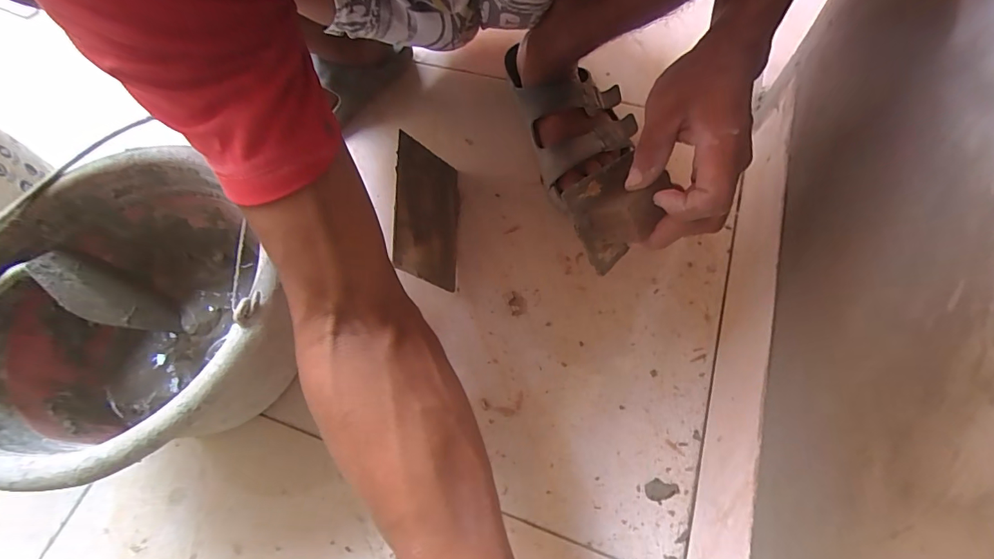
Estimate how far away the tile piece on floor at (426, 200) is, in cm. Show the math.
Endpoints: (401, 129), (452, 292)
Physical size ≈ 18.0 cm
Apparent size = sqrt((452 - 401)^2 + (292 - 129)^2) = 171 px
Focal length ≈ 440 px
Depth = focal length * physical size / apparent size = 440 * 18.0 / 171 = 46.3 cm
